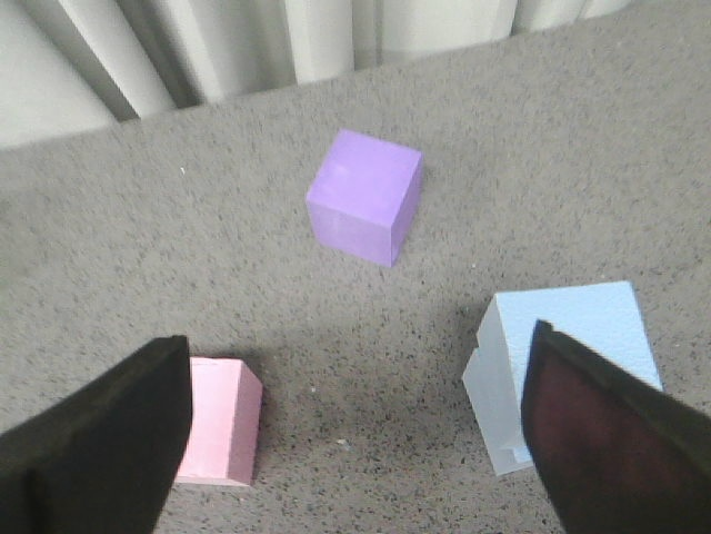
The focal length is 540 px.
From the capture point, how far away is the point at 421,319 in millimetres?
365

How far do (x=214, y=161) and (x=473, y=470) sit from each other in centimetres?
29.1

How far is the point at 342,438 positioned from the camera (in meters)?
0.332

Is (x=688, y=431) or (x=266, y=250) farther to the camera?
(x=266, y=250)

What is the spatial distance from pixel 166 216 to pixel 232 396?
180 millimetres

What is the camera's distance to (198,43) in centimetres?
42.9

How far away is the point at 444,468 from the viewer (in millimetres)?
322

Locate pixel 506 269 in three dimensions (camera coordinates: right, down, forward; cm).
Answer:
(10.4, 1.9, 38.0)

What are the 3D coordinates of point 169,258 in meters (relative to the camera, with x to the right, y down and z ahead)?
(-0.136, 0.012, 0.397)

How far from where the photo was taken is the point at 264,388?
349 millimetres

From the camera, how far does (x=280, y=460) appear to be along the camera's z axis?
1.078ft

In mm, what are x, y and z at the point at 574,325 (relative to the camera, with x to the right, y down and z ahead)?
(93, 35, 233)

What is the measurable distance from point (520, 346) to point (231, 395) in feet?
0.496

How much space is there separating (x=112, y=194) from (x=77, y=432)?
1.285 ft

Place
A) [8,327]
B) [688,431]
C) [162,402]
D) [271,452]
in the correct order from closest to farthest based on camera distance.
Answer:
[688,431] → [162,402] → [271,452] → [8,327]

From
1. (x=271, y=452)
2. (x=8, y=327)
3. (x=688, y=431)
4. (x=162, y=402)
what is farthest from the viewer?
(x=8, y=327)

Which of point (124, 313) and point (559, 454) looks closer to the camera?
point (559, 454)

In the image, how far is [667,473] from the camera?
0.070 m

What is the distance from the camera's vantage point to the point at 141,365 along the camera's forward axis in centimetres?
9.0

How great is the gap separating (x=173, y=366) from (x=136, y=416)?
0.014 m

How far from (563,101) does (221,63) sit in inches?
11.13

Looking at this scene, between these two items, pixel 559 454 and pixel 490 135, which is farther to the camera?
pixel 490 135

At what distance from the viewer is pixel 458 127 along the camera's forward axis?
440 millimetres
